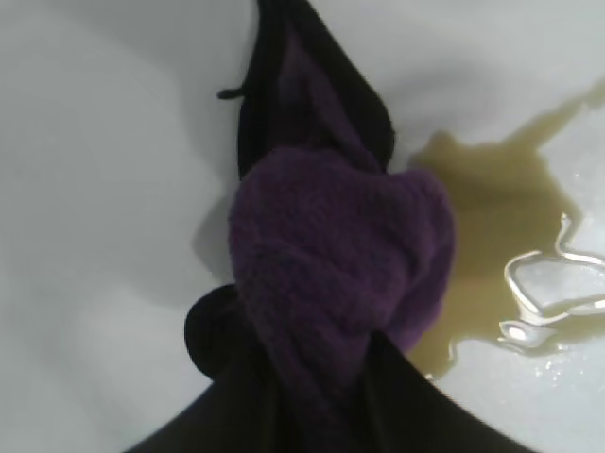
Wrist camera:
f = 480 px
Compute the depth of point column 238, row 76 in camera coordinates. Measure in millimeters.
127 millimetres
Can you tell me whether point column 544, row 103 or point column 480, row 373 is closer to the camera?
Point column 544, row 103
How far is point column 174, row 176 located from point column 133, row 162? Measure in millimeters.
12 millimetres
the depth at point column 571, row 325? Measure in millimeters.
130 millimetres
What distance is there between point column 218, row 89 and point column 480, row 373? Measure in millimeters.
108 millimetres
